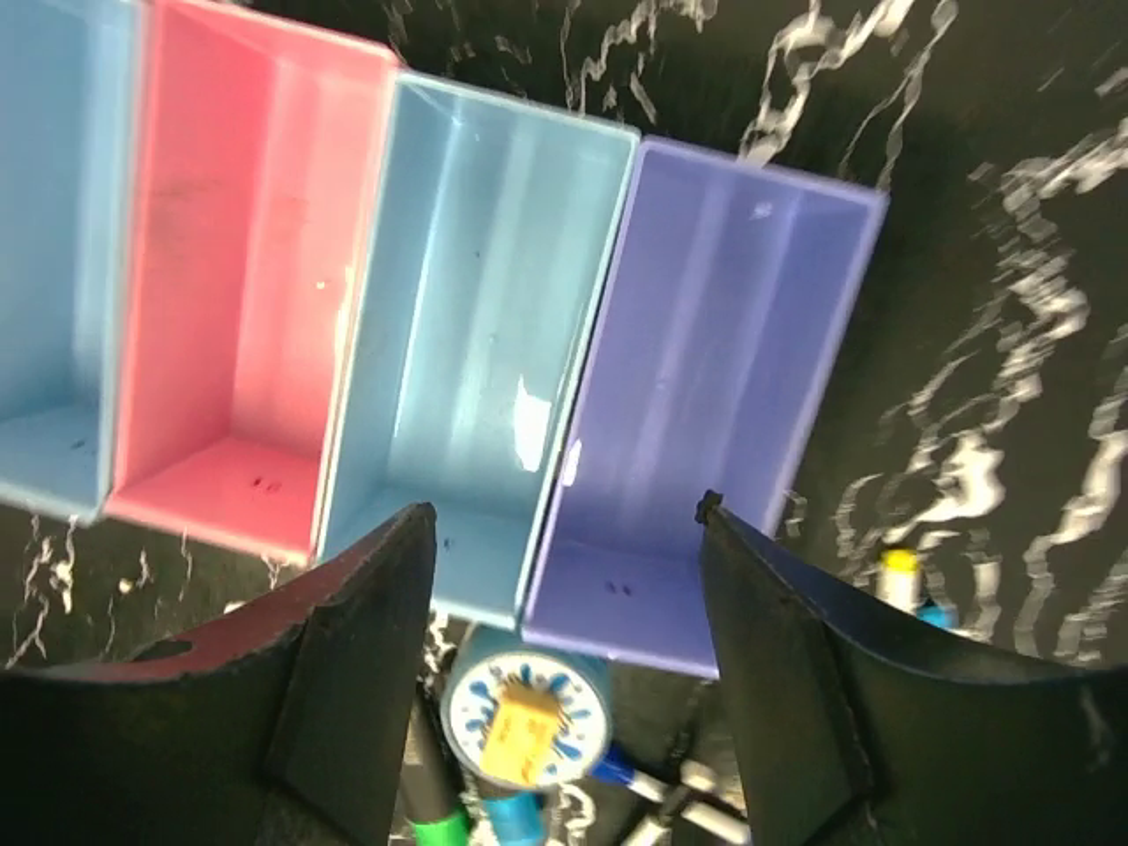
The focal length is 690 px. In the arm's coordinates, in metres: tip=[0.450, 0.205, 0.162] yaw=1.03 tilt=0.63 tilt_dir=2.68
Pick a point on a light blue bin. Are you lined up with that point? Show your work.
Light blue bin: at (503, 189)
Spot straight below the gripper: (581, 433)
Error right in the picture ≈ -0.033 m
Error up in the picture ≈ 0.083 m
Picture right, in the arm's axes = (cos(yaw), sin(yaw)) = (cos(1.03), sin(1.03)) = (0.515, 0.857)
Picture up, in the arm's axes = (-sin(yaw), cos(yaw)) = (-0.857, 0.515)
Move = error right × picture right + error up × picture up = -0.033 × (0.515, 0.857) + 0.083 × (-0.857, 0.515) = (-0.088, 0.014) m
Goal = tip + move = (0.450, 0.205) + (-0.088, 0.014) = (0.362, 0.219) m
Length of the move = √((-0.088)² + 0.014²) = 0.089 m
Lined up (within 0.02 m)? 0.089 ≥ 0.02, so no
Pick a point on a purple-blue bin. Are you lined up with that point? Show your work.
Purple-blue bin: at (742, 259)
Spot straight below the gripper: (581, 433)
Error right in the picture ≈ 0.060 m
Error up in the picture ≈ 0.055 m
Picture right, in the arm's axes = (cos(yaw), sin(yaw)) = (cos(1.03), sin(1.03)) = (0.515, 0.857)
Picture up, in the arm's axes = (-sin(yaw), cos(yaw)) = (-0.857, 0.515)
Move = error right × picture right + error up × picture up = 0.060 × (0.515, 0.857) + 0.055 × (-0.857, 0.515) = (-0.016, 0.080) m
Goal = tip + move = (0.450, 0.205) + (-0.016, 0.080) = (0.434, 0.285) m
Length of the move = √((-0.016)² + 0.080²) = 0.082 m
Lined up (within 0.02 m)? 0.082 ≥ 0.02, so no
